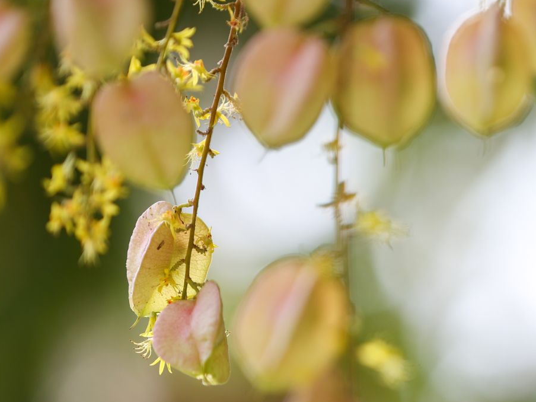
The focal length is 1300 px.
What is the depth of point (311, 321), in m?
0.39
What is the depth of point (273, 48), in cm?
40.7
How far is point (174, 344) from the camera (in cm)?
47.5
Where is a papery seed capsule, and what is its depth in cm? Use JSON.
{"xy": [290, 324], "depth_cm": 38.8}
